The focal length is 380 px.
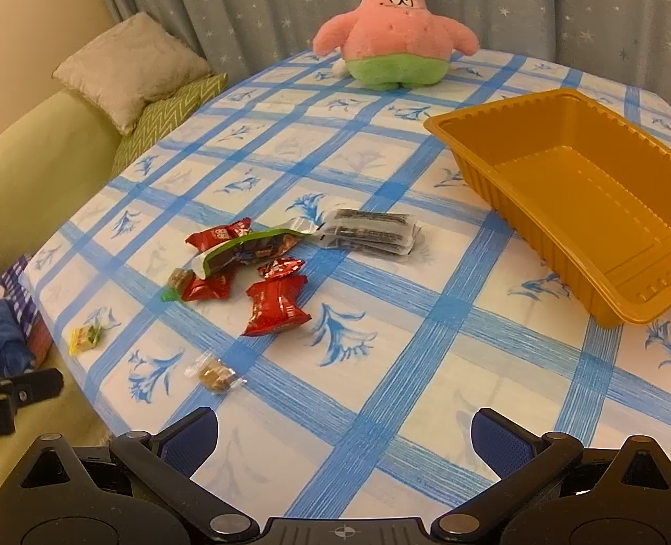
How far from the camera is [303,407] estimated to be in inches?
9.80

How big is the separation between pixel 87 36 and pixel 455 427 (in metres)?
1.817

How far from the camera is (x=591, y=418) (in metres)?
0.198

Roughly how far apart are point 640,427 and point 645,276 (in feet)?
0.448

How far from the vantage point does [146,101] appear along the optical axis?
1087mm

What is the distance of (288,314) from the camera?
0.895ft

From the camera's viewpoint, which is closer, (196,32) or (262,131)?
(262,131)

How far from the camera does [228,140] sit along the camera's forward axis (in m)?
0.553

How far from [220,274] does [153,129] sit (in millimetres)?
929

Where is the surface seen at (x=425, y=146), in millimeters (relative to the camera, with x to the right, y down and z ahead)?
(104, -149, 437)

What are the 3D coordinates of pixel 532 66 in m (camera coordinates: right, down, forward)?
(0.361, -0.399, 0.597)

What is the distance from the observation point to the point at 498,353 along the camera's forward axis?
0.808ft

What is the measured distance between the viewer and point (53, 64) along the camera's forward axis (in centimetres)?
108.1

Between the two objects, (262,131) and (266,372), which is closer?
(266,372)

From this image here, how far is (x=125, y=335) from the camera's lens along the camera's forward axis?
0.328 m

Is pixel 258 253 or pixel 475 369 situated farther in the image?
pixel 258 253

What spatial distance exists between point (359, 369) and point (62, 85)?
4.954 ft

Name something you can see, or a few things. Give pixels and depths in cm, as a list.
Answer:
- orange ribbed plastic tray (601, 201): 32.2 cm
